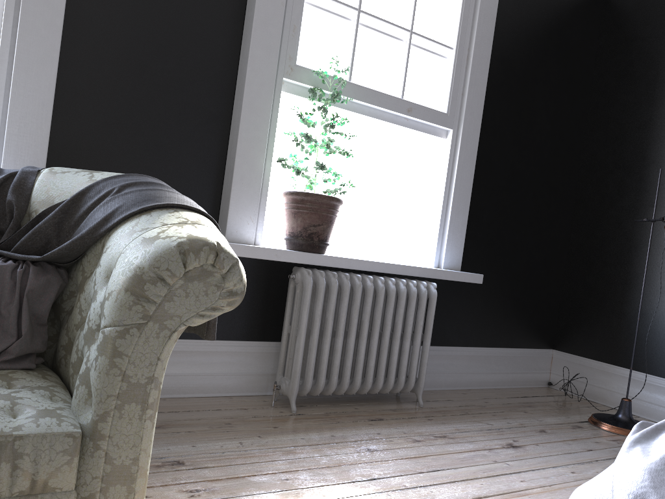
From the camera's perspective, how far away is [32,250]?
6.47 ft

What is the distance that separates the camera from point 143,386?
1.51 metres

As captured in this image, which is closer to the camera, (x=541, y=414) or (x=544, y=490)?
(x=544, y=490)

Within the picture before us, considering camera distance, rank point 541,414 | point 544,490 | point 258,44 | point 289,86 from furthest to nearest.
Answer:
point 541,414 > point 289,86 > point 258,44 > point 544,490

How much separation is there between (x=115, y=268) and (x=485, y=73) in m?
3.36

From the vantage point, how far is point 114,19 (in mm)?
2938

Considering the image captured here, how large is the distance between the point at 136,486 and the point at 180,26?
2.47 metres

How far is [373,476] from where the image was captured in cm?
251

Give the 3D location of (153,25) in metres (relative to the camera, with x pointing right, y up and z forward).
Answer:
(-0.95, 1.24, 3.04)

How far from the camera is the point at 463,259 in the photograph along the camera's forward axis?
4.41 metres

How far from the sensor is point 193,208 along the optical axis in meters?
1.88

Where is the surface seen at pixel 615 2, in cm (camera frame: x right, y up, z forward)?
(242, 220, 492)

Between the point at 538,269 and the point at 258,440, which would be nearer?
the point at 258,440

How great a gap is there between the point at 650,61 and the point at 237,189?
3580mm

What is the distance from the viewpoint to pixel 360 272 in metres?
3.90

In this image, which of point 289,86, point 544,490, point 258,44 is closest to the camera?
point 544,490

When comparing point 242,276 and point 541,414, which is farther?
point 541,414

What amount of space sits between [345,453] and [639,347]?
2.89 m

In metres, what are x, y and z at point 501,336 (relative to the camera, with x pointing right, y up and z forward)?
(1.38, -0.62, 4.72)

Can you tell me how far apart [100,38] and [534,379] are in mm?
4123

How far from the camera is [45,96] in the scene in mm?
2683

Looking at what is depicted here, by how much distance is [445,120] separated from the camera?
4.04m

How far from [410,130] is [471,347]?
1.77m
